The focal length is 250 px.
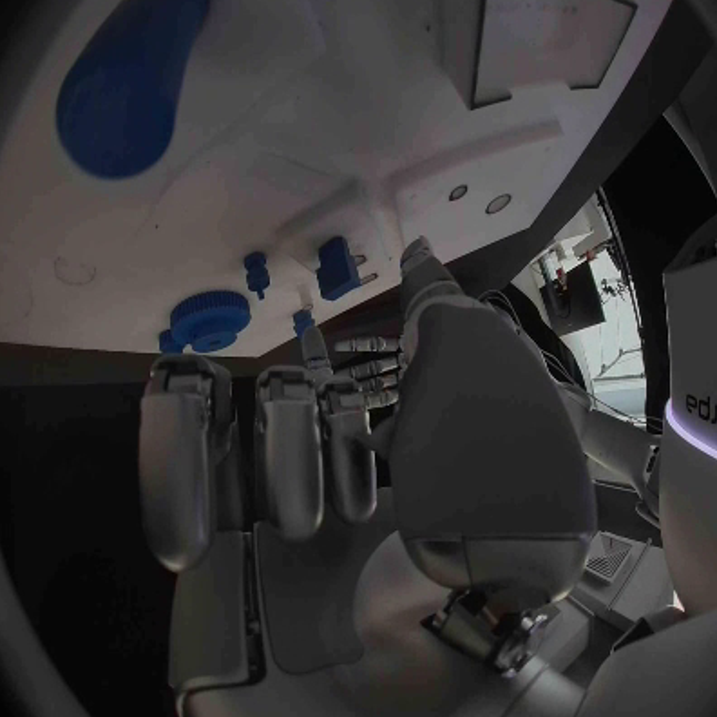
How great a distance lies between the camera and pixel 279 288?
0.18m

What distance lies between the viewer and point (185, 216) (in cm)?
8.4

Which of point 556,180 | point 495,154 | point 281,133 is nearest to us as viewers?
point 281,133

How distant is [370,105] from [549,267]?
1.79m

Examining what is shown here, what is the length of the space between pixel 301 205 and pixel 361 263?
72 millimetres

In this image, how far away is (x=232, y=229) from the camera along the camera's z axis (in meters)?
0.11

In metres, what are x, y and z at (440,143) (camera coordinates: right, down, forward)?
(0.040, -0.085, 0.097)

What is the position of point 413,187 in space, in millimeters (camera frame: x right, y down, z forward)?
(29, -74, 116)

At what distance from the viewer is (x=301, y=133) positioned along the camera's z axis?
75 mm

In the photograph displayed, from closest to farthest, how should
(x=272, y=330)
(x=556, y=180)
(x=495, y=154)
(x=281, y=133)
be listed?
(x=281, y=133), (x=495, y=154), (x=556, y=180), (x=272, y=330)

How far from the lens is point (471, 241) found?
0.22 m

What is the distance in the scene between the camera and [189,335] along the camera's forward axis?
15.3cm

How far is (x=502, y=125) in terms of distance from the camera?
3.47 inches

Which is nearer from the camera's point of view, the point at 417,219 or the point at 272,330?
the point at 417,219

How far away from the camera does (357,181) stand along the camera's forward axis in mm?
108

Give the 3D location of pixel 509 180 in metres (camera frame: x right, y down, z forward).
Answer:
(0.100, -0.096, 0.126)

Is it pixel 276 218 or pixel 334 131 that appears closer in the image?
pixel 334 131

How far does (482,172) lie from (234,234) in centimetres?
14.2

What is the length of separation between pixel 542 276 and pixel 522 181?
1.73m

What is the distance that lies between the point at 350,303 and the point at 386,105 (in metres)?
0.20

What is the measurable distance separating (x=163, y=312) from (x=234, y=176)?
108 mm

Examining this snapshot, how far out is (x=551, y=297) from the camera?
4.273ft
